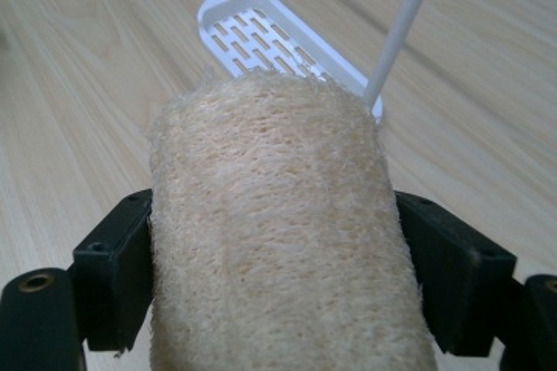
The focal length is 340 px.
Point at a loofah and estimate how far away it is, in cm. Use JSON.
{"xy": [277, 224], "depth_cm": 6.6}
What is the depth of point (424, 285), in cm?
7.8
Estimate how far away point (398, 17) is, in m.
0.14
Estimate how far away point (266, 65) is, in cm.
24.7
